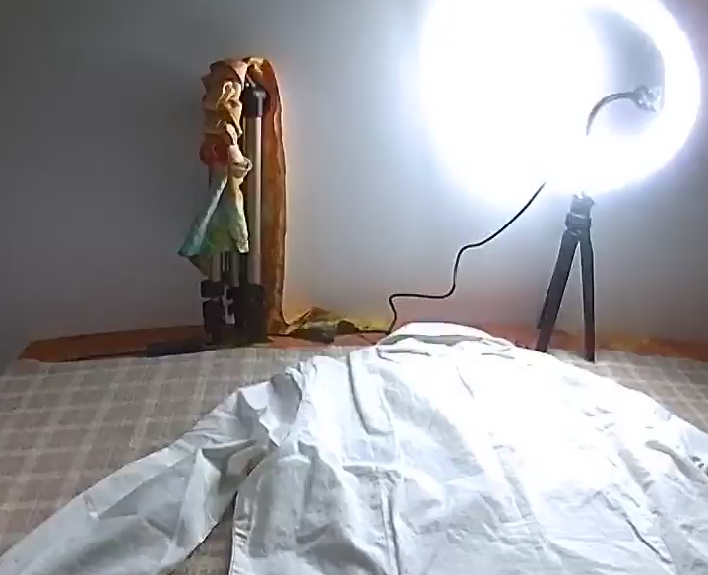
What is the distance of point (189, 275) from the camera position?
2.397 feet

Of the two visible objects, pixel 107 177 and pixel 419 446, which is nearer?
pixel 419 446

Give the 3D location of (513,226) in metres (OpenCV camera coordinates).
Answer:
(0.202, -0.083, 0.760)

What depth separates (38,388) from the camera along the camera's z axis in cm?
60.5

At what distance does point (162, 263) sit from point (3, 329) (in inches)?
9.59

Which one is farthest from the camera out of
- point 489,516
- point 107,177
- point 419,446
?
point 107,177

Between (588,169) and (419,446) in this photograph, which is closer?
(419,446)

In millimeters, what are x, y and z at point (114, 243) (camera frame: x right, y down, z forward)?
(-285, -63, 699)

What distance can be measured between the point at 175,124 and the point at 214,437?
359mm

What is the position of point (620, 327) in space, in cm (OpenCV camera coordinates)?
(39.5, 4.0, 84.3)

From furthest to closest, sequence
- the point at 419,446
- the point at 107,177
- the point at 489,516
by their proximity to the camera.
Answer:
the point at 107,177 → the point at 419,446 → the point at 489,516

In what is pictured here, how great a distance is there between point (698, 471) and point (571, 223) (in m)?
0.333

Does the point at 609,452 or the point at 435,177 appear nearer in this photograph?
the point at 609,452

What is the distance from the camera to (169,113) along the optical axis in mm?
656

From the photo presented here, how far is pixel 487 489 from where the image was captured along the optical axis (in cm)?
48.3

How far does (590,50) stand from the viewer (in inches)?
25.74

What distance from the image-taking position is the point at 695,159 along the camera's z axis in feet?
2.465

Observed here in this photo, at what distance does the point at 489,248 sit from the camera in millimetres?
770

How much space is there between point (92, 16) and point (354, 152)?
0.342m

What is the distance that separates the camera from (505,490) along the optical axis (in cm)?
48.2

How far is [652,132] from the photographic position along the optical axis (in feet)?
2.129

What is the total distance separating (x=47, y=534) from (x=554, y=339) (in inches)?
25.33

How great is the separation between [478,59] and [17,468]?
2.130 ft
